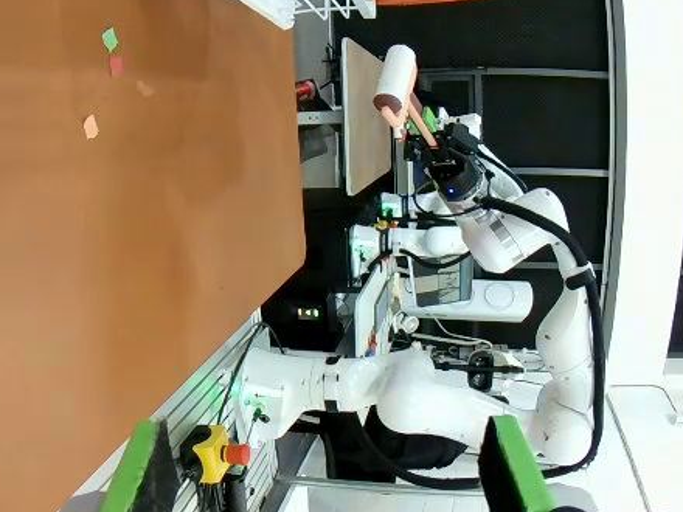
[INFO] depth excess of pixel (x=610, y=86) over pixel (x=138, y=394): 232 cm
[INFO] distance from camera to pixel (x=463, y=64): 305 cm
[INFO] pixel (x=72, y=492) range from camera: 46 cm
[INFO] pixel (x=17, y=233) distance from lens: 42 cm
